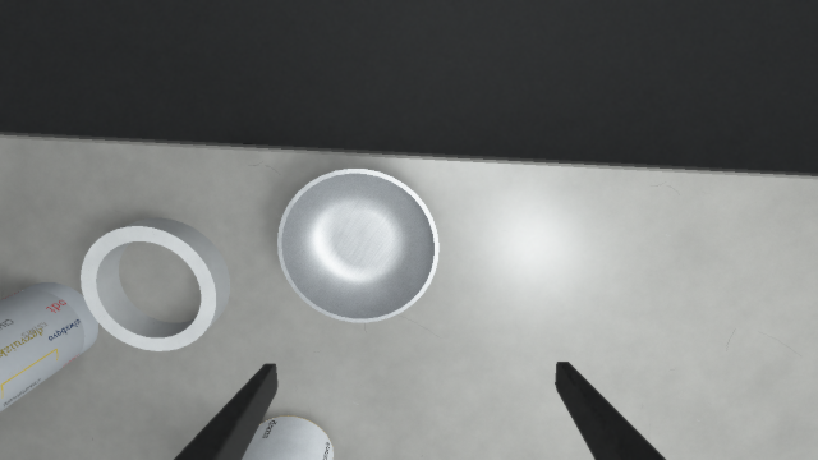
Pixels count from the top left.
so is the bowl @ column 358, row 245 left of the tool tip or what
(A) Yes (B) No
A

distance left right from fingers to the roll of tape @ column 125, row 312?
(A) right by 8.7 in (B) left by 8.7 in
B

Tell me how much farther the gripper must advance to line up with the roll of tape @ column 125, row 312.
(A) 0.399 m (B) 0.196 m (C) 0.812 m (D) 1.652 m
B

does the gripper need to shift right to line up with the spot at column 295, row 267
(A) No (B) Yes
A

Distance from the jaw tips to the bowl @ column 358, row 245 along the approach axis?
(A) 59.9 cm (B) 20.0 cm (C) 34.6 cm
B

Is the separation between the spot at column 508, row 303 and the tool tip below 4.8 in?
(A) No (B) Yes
A

